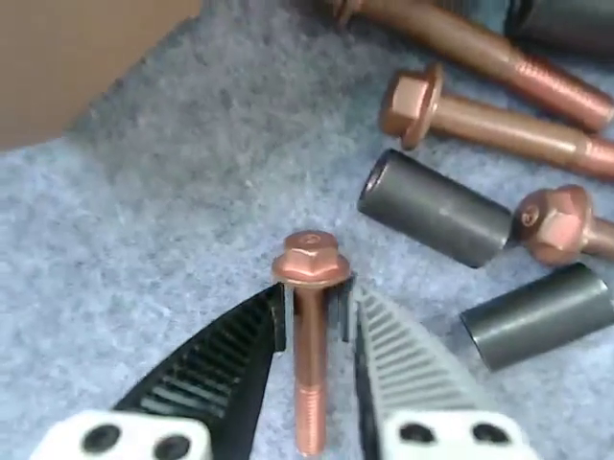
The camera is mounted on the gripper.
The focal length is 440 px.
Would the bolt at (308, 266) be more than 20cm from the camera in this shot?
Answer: No.
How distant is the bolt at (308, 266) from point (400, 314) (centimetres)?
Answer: Close to 2.4cm.
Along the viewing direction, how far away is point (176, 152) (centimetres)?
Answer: It's 11.1cm away.
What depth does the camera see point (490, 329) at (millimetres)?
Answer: The camera is 107mm from point (490, 329).
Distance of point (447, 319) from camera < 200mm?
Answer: Yes.
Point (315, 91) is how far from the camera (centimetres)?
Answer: Maybe 10.3cm.
